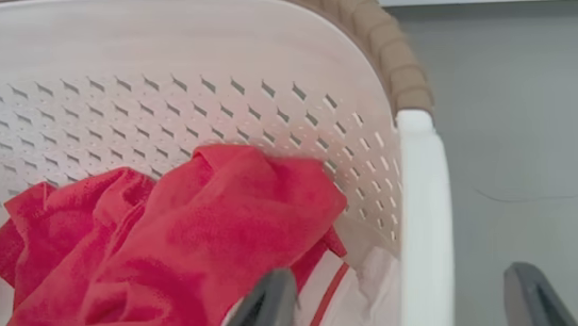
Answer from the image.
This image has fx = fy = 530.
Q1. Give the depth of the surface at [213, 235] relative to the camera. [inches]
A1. Looks like 7.4 in.

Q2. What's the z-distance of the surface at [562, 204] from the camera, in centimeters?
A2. I'd say 23.8 cm.

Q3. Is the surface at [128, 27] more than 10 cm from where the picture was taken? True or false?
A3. true

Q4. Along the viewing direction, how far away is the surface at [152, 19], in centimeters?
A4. About 18.6 cm.

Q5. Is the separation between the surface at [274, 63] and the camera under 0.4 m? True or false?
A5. true

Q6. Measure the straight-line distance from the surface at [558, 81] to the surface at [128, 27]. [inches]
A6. I'd say 8.1 in.

